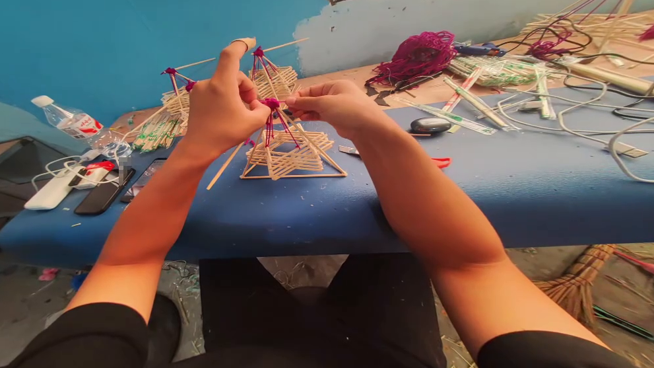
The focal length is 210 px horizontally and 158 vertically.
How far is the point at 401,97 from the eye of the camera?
547 millimetres

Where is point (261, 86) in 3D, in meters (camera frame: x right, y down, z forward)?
(-0.164, -0.340, 0.500)

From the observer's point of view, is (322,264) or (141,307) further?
(322,264)

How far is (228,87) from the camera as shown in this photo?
6.99 inches

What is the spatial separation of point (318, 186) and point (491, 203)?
0.758ft

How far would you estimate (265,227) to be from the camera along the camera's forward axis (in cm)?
34.8

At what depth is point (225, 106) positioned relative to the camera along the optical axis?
0.601ft

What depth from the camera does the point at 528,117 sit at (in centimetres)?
49.1

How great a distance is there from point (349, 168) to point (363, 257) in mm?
348

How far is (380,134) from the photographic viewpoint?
258 mm

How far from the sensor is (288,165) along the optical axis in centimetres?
34.4

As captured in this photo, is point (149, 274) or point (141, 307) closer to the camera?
point (141, 307)

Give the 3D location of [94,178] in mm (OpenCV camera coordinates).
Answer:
(-556, -10, 387)

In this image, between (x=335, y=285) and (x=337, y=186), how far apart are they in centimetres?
39.6

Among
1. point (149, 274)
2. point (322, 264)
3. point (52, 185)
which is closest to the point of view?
point (149, 274)

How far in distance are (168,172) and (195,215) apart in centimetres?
19.9

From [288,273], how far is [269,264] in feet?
0.384

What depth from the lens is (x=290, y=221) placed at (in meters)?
0.345

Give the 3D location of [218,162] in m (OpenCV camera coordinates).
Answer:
(-0.225, -0.059, 0.406)

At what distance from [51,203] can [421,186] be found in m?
0.741

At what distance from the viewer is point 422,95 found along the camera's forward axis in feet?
1.822

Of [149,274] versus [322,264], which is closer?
[149,274]

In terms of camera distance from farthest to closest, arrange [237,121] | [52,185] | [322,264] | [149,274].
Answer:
1. [322,264]
2. [52,185]
3. [149,274]
4. [237,121]
